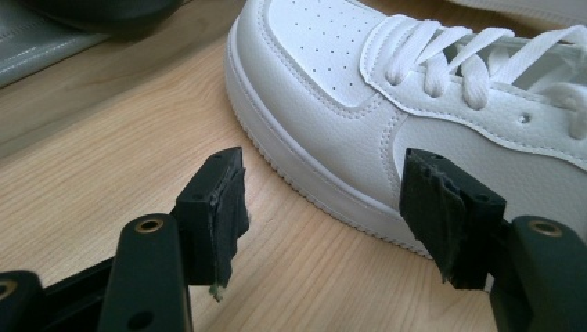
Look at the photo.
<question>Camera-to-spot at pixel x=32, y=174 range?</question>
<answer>It's roughly 13.9 centimetres from the lens.</answer>
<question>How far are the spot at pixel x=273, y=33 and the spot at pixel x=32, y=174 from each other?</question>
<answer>13.1 centimetres</answer>
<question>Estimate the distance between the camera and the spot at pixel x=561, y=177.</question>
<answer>Roughly 10.7 centimetres from the viewpoint.</answer>
